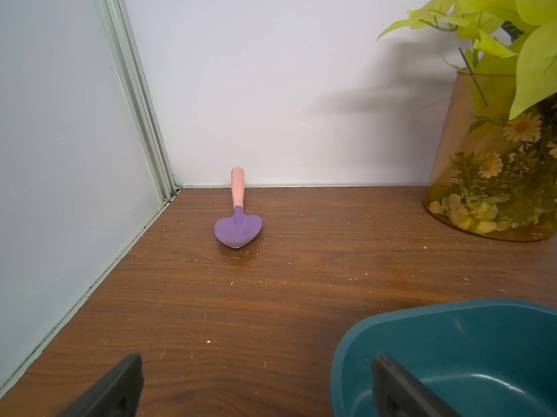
How far apart sideways are the gripper tips and the purple trowel, and in what direction, in inches? Answer in JSON. Count left as positive.
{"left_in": 1.0}
How far apart sideways are the gripper tips and the potted plant, and in what direction, in inches? Answer in JSON. Count left as positive.
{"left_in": -11.2}
How much up-down offset separates the potted plant from the TCP's approach line in the tool frame, in inches? Answer in JSON. Use signs: + is up.
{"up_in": 0.8}
